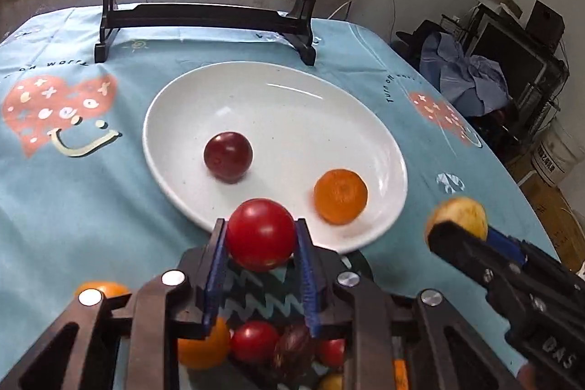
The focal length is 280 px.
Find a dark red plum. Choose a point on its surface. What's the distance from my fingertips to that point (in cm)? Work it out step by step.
Where the fingertips would meet: pixel (259, 227), depth ≈ 13.1 cm
Dark red plum: pixel (228, 156), depth ≈ 21.6 cm
Ahead = object depth - fingertip depth = 21.6 - 13.1 = 8.5 cm
Right of the fingertips ≈ -2.4 cm
Down from the fingertips ≈ -3.3 cm
Total distance = sqrt(ahead^2 + right^2 + down^2) = sqrt(8.5^2 + (-2.4)^2 + (-3.3)^2) = 9.4 cm
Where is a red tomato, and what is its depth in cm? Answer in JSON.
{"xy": [261, 233], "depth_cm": 10.3}
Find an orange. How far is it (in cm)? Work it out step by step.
Position in the image: (340, 196)
Opposite edges: (321, 175), (357, 218)
Size in pixels = sqrt((357 - 321)^2 + (218 - 175)^2) = 56 px
True size ≈ 4.6 cm
Distance from the camera = focal length * true size / size in pixels = 280 * 4.6 / 56 = 23.0 cm
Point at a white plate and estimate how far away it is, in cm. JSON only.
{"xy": [292, 103], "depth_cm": 33.9}
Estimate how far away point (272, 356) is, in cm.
12.7
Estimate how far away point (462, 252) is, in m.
0.10
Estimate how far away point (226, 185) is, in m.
0.23
